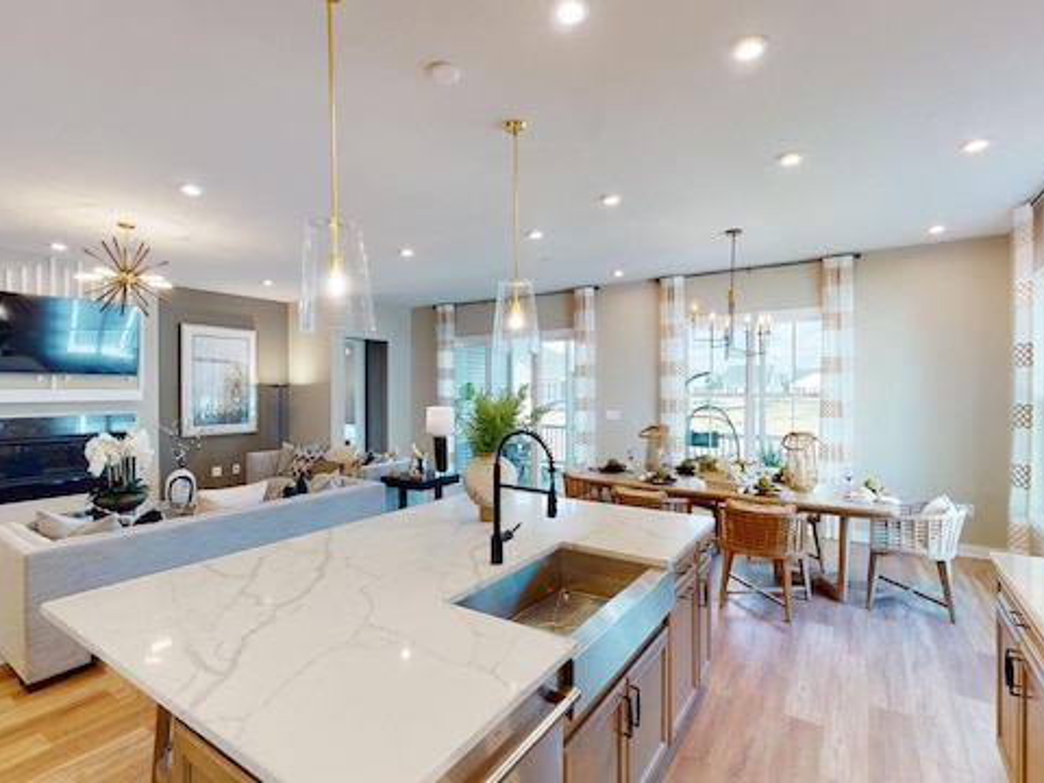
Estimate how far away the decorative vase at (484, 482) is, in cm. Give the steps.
Opposite edges: (514, 465), (478, 518)
Physical size ~ 27.9 cm
Apparent size = sqrt((514 - 478)**2 + (518 - 465)**2) = 64 px
Focal length ~ 530 px
Depth = focal length * physical size / apparent size = 530 * 27.9 / 64 = 231.0 cm
